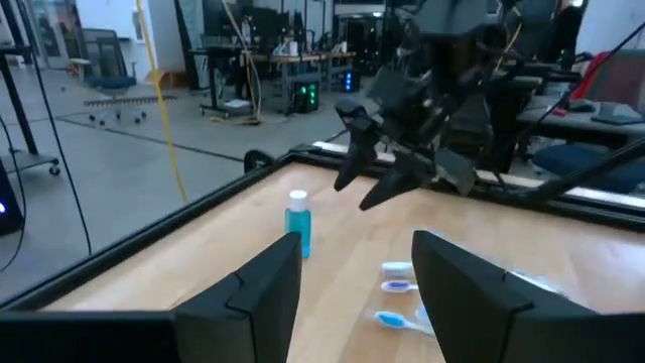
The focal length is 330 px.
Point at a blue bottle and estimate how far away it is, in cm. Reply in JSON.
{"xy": [296, 213], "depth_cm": 40.9}
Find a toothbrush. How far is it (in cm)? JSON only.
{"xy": [390, 319], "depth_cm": 32.8}
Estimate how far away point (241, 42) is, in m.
4.604
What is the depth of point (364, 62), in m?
5.909
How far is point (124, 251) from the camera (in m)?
0.418
